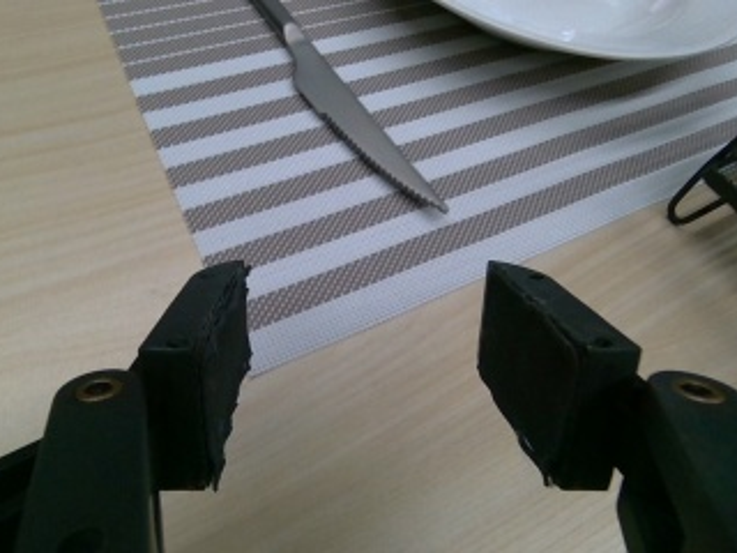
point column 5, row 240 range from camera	17 cm
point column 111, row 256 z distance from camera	17 cm
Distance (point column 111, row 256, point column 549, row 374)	15 cm
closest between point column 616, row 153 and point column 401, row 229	Point column 401, row 229
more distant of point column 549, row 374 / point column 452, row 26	Point column 452, row 26
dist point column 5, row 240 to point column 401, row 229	15 cm
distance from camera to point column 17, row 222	17 cm
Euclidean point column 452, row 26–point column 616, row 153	11 cm
